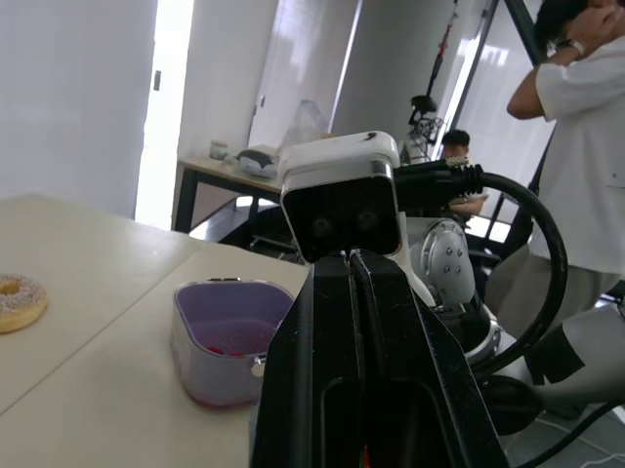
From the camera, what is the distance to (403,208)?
147 mm

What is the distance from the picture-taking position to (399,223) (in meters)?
0.147

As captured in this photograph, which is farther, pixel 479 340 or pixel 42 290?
pixel 42 290

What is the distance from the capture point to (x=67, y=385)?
0.364m

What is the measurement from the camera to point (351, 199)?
5.55 inches

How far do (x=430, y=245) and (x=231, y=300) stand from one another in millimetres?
313

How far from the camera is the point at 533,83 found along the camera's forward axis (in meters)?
1.040

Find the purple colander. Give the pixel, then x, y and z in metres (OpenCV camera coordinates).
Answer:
(229, 336), at (-0.102, 0.128, 0.472)

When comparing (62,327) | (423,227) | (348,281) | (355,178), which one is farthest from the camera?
(62,327)

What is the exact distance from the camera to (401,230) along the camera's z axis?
5.95 inches

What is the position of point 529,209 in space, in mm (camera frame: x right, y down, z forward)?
(86, -9, 151)

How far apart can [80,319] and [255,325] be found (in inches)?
8.22

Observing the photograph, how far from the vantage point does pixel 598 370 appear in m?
0.279

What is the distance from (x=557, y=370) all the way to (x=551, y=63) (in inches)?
40.40

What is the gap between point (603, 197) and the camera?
990mm

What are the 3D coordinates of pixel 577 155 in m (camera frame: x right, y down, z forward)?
(0.703, -0.206, 1.007)

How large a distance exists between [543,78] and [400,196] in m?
1.112
